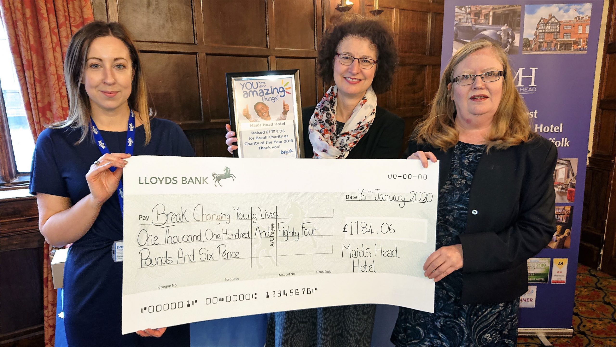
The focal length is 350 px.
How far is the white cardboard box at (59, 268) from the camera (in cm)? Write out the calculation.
Edge pixels: (61, 248), (55, 288)
Actual span ≈ 18.6 cm
Span in the image = √((61 − 55)² + (288 − 248)²) = 40 px
Distance = focal length × actual span / span in the image = 350 × 18.6 / 40 = 162.8 cm
